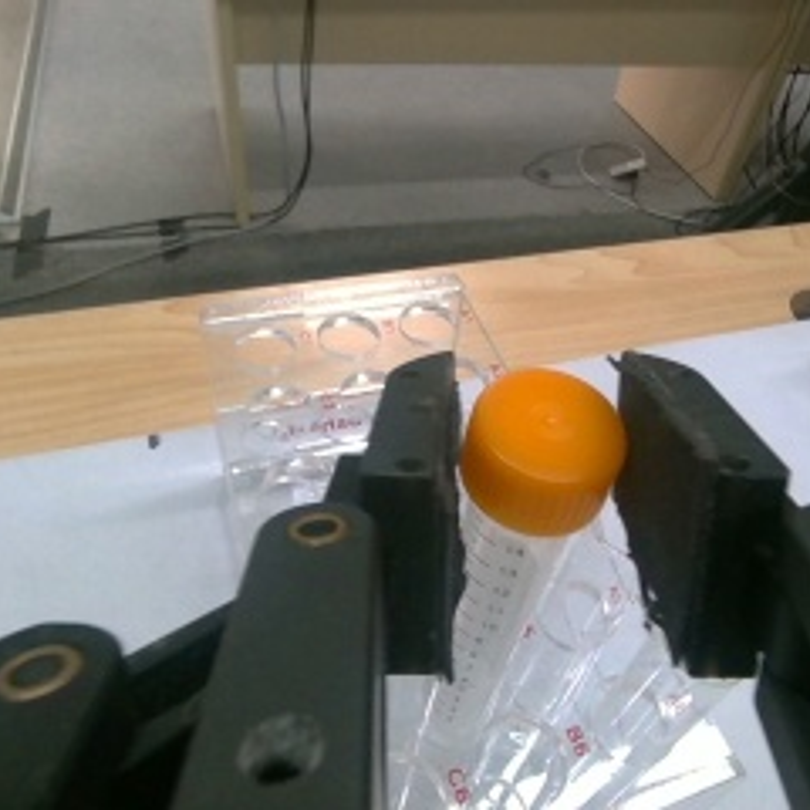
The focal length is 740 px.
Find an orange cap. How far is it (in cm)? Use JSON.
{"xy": [545, 447], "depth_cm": 9.7}
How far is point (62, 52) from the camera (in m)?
1.990
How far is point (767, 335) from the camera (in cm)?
34.6
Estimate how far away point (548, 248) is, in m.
1.602
